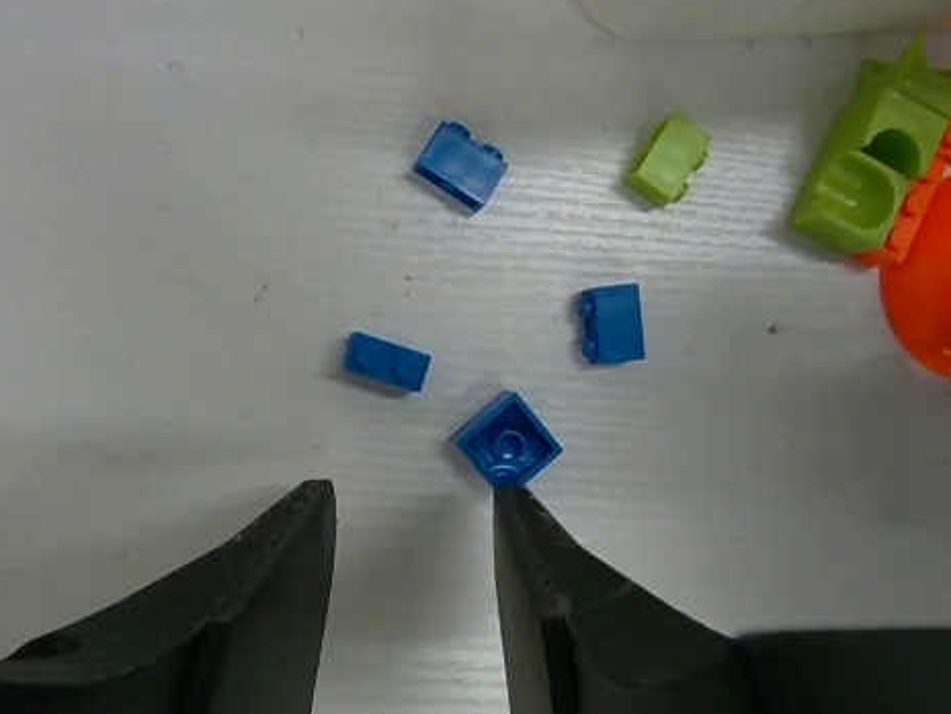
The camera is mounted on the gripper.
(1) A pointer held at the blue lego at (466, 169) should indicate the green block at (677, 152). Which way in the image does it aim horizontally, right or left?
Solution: right
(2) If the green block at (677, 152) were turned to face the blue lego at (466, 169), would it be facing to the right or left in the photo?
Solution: left
